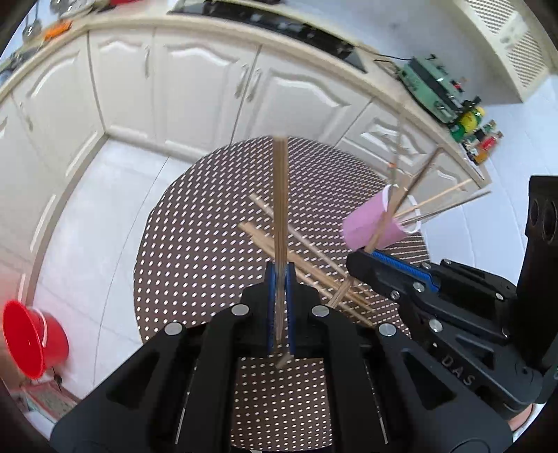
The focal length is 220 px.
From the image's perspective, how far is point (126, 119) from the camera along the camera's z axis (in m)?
0.773

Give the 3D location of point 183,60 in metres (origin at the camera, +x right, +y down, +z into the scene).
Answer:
(-0.331, -0.563, 0.525)

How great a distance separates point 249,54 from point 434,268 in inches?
27.88

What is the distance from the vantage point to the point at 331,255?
32.0cm

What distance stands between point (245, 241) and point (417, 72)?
0.994m

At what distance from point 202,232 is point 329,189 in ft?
0.753

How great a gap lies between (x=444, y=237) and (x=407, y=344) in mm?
1279

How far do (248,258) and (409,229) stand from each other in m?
0.223

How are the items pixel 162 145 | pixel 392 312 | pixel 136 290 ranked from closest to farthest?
pixel 136 290
pixel 392 312
pixel 162 145

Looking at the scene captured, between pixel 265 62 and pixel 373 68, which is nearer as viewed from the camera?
pixel 265 62

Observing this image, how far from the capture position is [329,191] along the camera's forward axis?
0.372 metres

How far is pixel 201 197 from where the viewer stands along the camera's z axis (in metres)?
0.286

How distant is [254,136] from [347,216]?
0.632 meters

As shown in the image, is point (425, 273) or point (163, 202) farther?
point (163, 202)

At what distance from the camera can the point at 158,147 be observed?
0.958 metres

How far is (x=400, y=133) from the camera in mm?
661

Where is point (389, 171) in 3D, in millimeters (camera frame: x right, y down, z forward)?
(490, -241, 849)

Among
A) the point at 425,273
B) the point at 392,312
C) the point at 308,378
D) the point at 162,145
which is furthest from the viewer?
the point at 162,145

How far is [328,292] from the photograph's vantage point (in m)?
0.290

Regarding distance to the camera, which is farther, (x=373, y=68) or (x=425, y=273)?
(x=373, y=68)

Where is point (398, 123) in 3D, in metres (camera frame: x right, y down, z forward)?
(0.431, -0.365, 0.625)

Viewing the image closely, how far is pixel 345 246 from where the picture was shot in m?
0.337

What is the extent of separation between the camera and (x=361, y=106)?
0.610 metres
